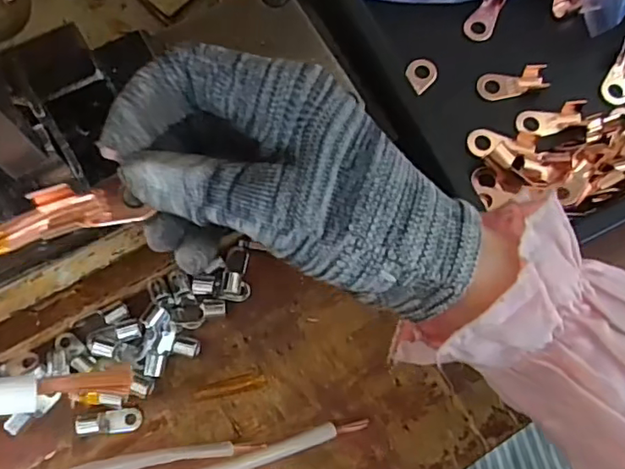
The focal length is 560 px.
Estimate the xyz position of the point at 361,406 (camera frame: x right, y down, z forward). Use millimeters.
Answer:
(27, 95, 306)

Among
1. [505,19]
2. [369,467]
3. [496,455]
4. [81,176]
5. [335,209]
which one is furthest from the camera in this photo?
[496,455]

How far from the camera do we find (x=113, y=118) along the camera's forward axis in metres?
0.186

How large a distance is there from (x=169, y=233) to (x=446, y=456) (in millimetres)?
198

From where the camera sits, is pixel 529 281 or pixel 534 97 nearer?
pixel 529 281

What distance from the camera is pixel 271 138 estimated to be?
187mm

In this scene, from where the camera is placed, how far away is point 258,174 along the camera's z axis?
0.180 metres

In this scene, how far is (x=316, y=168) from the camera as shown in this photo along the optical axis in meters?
0.177

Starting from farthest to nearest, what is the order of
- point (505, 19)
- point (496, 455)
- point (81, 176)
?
point (496, 455), point (505, 19), point (81, 176)

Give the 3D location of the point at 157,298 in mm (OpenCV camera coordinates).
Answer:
(-87, 36, 317)

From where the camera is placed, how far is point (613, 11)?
35.7 cm

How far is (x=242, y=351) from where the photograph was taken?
1.036 ft

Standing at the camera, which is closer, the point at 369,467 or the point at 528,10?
the point at 369,467

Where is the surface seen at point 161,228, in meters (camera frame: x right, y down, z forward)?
(-0.054, -0.002, 0.200)

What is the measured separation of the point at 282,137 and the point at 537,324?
0.353 ft

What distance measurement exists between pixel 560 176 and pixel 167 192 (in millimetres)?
250

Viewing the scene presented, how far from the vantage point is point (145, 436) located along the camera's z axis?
30.3 centimetres

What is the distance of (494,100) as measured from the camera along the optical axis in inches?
14.23

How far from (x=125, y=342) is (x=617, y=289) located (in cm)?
24.6

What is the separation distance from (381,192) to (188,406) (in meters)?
0.191

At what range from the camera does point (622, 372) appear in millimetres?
193

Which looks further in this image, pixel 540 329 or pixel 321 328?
pixel 321 328

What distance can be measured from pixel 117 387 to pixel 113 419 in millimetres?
19
